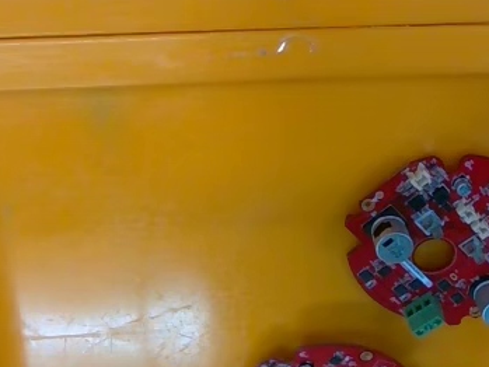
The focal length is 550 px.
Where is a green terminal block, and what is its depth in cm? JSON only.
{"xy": [423, 315], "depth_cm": 26.2}
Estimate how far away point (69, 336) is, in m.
0.267
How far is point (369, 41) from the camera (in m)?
0.163
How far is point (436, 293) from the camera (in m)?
0.264
